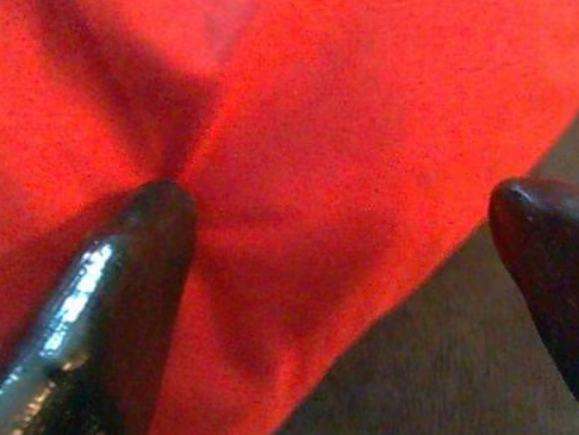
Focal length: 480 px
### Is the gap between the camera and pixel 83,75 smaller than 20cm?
yes

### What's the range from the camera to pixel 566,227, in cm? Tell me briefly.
The range from the camera to pixel 566,227 is 7.4cm.

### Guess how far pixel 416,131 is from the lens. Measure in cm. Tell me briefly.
In this image, the depth of pixel 416,131 is roughly 11.5cm.

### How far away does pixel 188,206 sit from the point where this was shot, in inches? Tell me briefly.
Pixel 188,206 is at a depth of 3.7in.

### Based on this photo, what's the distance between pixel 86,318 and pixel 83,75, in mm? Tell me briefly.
The straight-line distance between pixel 86,318 and pixel 83,75 is 54mm.

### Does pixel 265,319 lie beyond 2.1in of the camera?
yes

